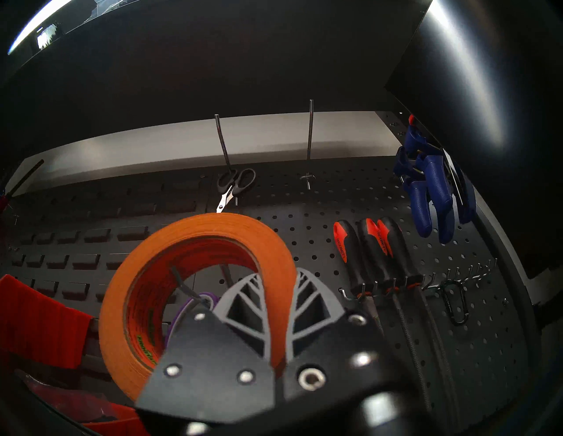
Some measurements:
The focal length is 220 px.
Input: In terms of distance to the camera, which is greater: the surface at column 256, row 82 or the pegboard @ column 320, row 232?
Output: Farther: the surface at column 256, row 82
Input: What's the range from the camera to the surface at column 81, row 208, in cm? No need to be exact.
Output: It's about 37 cm away.
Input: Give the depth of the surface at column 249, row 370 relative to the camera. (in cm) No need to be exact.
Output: It's 6 cm away.
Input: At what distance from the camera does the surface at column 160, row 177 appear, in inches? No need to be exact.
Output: Looks like 16 in.
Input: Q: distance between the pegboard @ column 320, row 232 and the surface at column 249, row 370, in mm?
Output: 275 mm or so.
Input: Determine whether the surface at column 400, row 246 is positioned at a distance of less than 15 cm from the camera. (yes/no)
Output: no
